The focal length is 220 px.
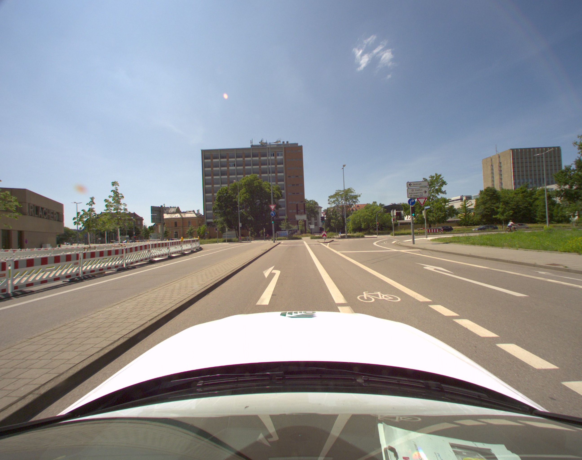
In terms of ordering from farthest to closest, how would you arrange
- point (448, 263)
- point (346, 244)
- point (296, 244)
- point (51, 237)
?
point (51, 237) → point (296, 244) → point (346, 244) → point (448, 263)

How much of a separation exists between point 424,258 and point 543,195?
83.7 m

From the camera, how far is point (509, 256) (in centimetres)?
983

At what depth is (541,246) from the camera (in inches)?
422

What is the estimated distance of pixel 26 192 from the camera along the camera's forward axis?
961 inches

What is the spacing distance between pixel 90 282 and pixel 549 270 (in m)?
15.8

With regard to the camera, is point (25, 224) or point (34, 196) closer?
point (25, 224)

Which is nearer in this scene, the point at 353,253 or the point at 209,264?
the point at 209,264

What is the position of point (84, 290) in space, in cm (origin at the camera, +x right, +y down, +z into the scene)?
(-630, 182, 650)

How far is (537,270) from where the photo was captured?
7.35 meters

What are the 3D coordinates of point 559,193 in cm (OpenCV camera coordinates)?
(7119, -939, 5858)

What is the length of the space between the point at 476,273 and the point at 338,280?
15.0 ft

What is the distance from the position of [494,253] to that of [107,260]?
24.2 m

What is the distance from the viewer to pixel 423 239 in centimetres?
2310

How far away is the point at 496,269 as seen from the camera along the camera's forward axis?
7.72 metres

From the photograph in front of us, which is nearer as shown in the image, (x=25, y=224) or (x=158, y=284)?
(x=158, y=284)

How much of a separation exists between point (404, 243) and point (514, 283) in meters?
15.2

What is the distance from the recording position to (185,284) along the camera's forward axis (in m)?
6.00

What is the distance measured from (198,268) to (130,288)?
3.15m

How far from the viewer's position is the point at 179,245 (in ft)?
54.9

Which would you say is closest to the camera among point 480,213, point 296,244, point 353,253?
point 353,253

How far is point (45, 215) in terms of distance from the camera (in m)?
29.3

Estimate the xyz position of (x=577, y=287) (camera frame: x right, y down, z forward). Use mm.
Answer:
(6819, 1407, 5251)
